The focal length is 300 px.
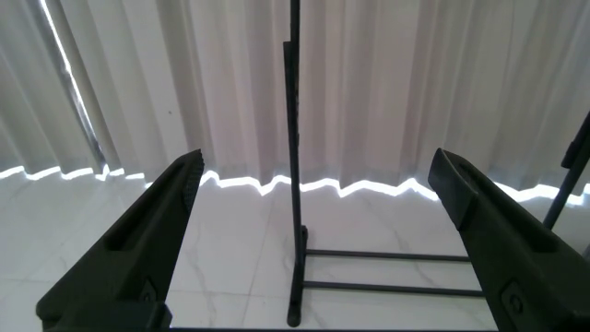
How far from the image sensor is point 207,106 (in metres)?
1.37

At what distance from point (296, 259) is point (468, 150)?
96.9 centimetres

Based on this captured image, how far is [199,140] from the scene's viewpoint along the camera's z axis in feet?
4.82

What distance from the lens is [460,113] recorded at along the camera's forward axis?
4.275ft

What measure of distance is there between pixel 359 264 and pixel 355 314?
193 millimetres

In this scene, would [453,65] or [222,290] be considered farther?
[453,65]

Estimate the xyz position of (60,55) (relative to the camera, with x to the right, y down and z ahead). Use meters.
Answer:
(-1.023, -0.488, 1.318)

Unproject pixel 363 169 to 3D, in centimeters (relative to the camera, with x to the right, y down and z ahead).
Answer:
(35.4, 1.5, 148.3)

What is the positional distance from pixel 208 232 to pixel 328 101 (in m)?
0.75

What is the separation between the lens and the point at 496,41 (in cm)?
113.9

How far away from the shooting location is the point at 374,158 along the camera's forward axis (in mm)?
1458

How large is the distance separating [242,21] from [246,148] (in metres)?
0.56

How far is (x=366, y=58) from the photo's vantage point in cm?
122.2

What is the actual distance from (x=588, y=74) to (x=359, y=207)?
103.8 cm

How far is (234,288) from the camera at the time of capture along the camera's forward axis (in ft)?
3.26

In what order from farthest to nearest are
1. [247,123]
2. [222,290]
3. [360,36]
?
1. [247,123]
2. [360,36]
3. [222,290]

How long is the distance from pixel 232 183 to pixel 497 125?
1.24m

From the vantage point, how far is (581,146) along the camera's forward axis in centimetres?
72.0

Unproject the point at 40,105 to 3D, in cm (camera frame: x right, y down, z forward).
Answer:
(-121.5, -29.2, 144.0)

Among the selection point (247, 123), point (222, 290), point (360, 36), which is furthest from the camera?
point (247, 123)

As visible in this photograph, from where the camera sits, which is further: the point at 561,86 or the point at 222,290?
the point at 561,86

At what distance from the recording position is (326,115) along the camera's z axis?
4.481ft
